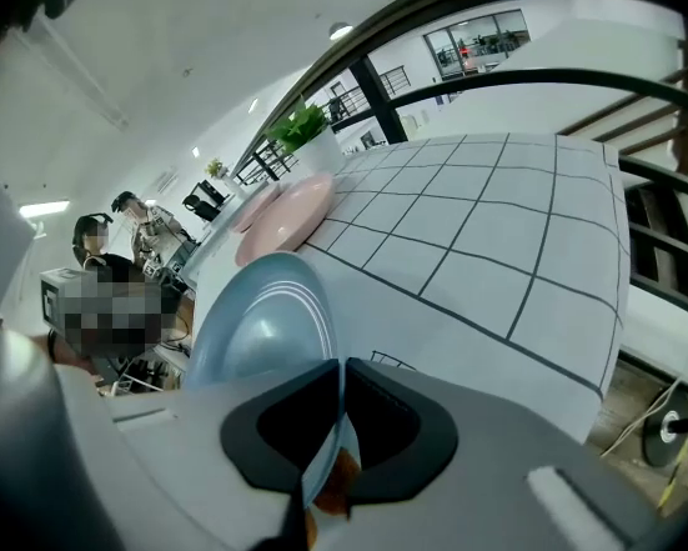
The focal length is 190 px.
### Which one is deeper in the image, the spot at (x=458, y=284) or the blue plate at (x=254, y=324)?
The blue plate at (x=254, y=324) is deeper.

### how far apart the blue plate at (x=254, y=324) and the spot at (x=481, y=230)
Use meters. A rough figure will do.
Around 0.25 m, point to point.

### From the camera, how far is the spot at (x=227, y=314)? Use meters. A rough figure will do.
That's 0.21 m.

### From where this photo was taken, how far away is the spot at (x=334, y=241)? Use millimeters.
Estimated at 244 mm.

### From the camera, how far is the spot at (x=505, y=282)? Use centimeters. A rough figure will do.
Somewhere near 10 cm.

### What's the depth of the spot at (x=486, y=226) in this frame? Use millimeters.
134 mm.

